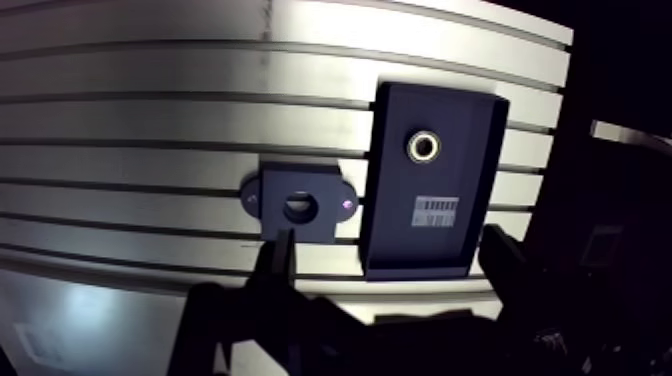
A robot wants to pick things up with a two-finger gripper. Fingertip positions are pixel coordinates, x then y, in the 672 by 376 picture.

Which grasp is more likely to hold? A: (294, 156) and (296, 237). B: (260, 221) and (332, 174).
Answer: A

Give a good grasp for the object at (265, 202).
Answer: [[297, 236], [301, 157]]

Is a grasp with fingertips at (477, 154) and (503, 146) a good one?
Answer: Yes

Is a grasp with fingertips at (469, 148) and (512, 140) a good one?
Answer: Yes

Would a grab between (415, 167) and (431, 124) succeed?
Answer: Yes

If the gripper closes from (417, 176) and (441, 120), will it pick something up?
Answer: Yes

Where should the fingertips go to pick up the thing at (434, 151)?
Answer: [[403, 165], [440, 124]]

